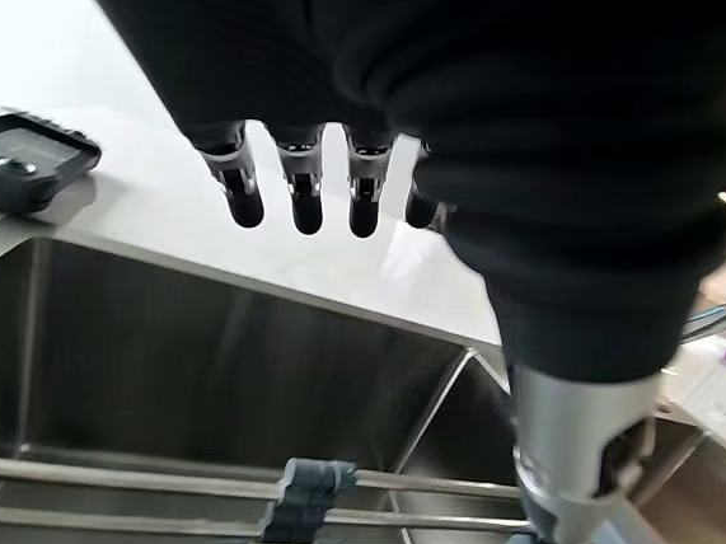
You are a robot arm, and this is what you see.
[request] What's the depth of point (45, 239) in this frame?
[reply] ~27.4 centimeters.
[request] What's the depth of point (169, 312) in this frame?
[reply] ~31.5 centimeters.
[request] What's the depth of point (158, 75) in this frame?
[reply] ~7.2 centimeters.
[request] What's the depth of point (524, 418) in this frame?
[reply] ~7.7 centimeters.
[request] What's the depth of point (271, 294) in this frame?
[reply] ~33.1 centimeters.
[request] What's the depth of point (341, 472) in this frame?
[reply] ~20.4 centimeters.
